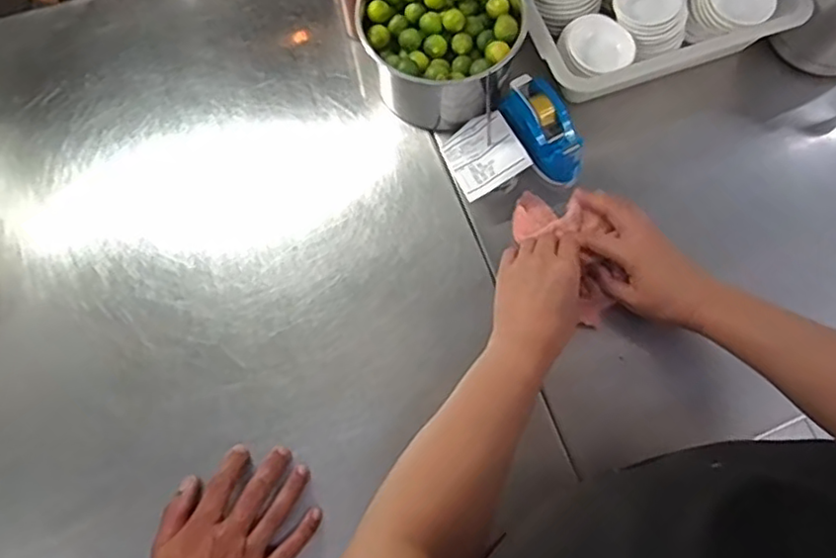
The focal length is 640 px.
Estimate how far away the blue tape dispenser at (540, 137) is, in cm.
69.9
